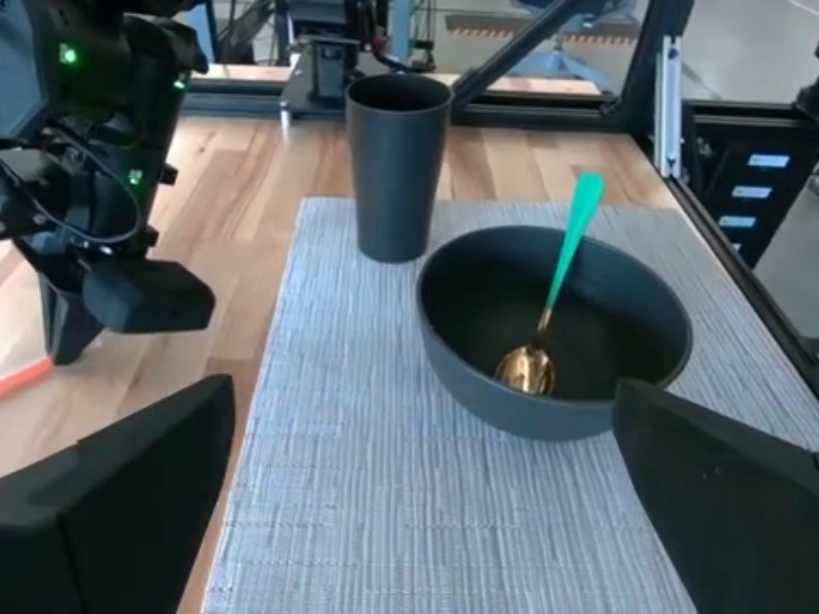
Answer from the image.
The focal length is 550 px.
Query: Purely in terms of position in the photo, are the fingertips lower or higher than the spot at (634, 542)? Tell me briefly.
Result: The fingertips are higher in the photo.
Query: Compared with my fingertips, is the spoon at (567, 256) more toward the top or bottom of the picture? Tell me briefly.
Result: The spoon at (567, 256) is closer to the top edge than the fingertips.
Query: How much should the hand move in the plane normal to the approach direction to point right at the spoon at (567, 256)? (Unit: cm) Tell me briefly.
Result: It's 10.1 centimetres to the right and 2.9 centimetres down.
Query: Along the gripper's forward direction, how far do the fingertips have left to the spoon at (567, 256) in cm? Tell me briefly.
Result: Around 23.7 centimetres forward.
